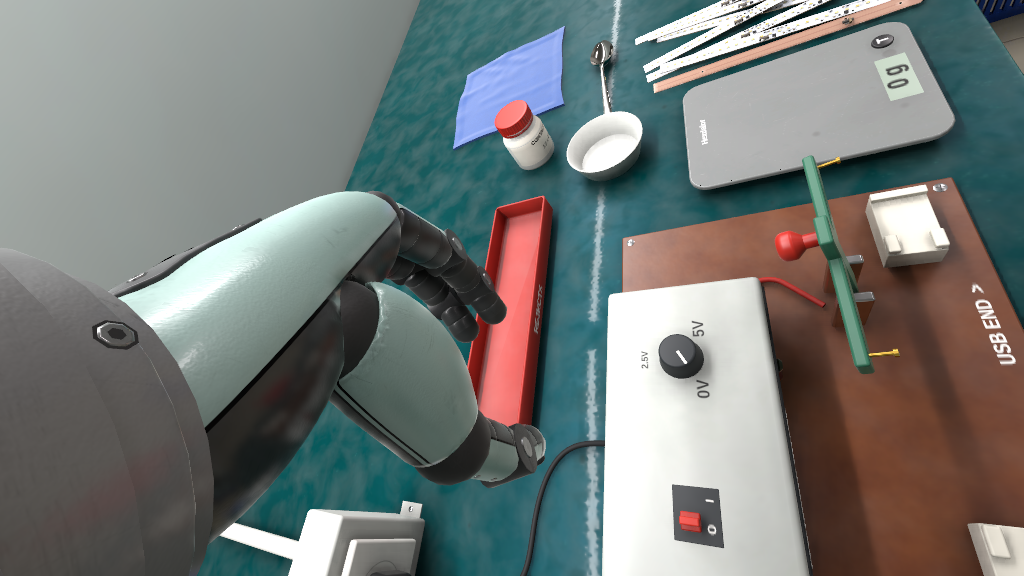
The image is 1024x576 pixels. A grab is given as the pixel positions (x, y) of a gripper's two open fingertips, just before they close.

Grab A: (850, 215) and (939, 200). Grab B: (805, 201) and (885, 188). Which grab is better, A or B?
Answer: A

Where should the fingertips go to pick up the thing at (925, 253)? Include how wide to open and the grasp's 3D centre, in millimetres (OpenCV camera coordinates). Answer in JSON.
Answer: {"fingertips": [[857, 237], [950, 224]], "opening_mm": 59, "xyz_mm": [329, -48, 346]}

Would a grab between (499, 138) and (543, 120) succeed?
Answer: Yes

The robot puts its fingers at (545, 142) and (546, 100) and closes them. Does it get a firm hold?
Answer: No

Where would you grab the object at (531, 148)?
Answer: [[499, 147], [544, 114]]

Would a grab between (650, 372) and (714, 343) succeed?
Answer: Yes

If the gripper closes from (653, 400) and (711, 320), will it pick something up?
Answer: Yes

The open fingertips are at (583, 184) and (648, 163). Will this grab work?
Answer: Yes

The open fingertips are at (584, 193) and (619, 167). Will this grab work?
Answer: No

